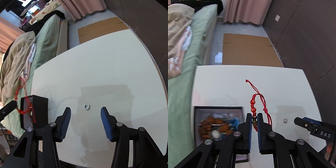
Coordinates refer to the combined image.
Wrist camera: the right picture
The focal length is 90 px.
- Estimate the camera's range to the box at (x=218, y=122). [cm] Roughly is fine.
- That's 17 centimeters.
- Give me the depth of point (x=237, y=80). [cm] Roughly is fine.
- 28 centimeters, roughly.
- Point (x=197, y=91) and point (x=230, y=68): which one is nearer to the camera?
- The closer one is point (x=197, y=91).
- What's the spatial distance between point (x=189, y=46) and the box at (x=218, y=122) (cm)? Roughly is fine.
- Straight line: 35 centimeters.
